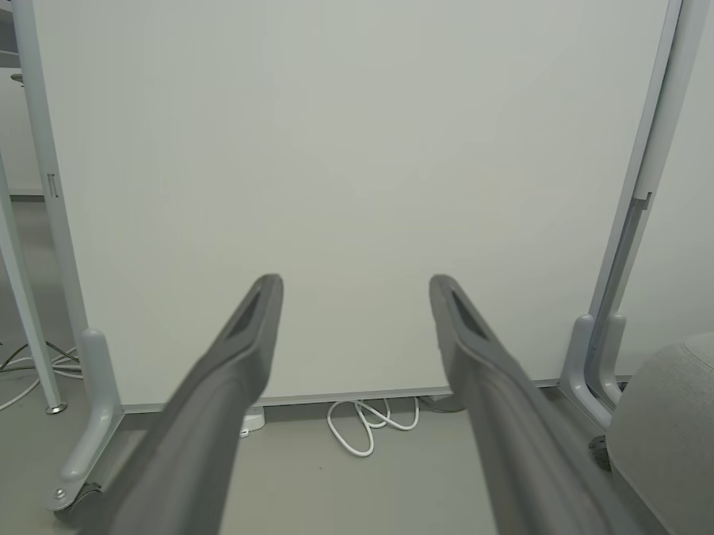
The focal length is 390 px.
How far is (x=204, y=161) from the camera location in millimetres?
604

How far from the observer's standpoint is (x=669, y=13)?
1.959ft

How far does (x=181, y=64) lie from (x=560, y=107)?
23.85 inches

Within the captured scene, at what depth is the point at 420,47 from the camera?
57.7cm

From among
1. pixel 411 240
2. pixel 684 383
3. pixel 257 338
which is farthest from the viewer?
pixel 411 240

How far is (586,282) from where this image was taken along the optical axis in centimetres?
78.1

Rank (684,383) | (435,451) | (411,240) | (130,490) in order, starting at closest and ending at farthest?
(130,490) < (684,383) < (411,240) < (435,451)

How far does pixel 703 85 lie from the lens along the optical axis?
64.8cm

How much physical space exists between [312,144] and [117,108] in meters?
0.287

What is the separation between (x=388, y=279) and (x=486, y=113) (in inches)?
13.05

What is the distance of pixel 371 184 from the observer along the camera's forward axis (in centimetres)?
64.9

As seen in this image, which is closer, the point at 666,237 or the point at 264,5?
the point at 264,5

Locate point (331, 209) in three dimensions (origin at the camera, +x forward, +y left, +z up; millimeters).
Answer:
(656, 42, 99)

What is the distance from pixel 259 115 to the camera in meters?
0.588

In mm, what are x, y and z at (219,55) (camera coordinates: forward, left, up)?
(552, 198, 308)

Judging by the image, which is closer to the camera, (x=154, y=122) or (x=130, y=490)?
(x=130, y=490)

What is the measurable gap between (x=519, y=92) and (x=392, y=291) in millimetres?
405

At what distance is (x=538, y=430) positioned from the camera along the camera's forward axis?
6.1cm

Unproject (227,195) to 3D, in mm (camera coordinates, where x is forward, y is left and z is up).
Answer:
(628, 209, 116)

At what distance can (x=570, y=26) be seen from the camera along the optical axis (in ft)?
1.932

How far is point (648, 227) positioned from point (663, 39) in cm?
34.3

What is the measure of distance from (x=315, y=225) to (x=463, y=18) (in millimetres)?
397
